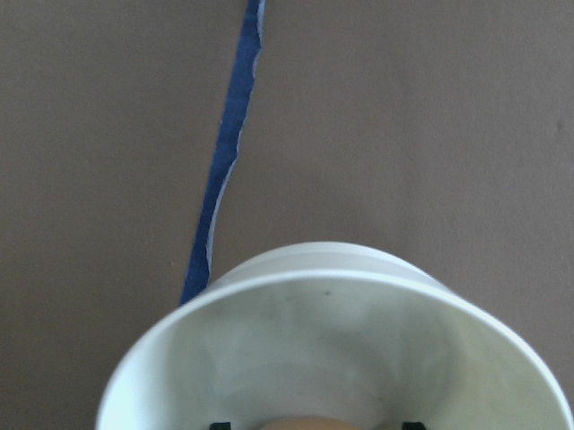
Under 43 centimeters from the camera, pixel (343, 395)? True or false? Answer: True
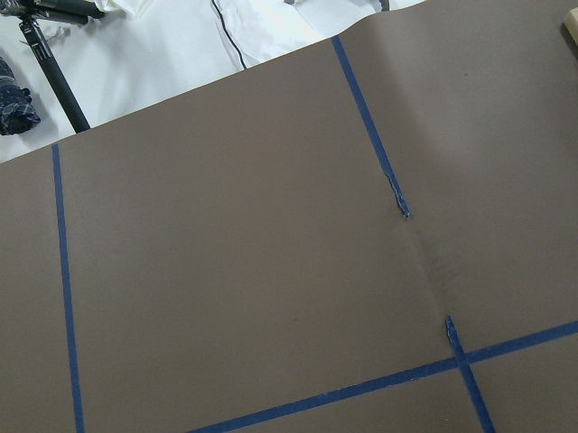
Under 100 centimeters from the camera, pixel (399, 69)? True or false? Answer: True
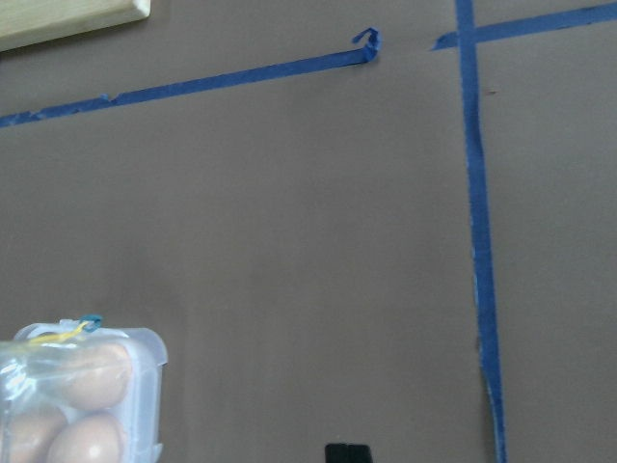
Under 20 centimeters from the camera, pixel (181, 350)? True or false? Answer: False
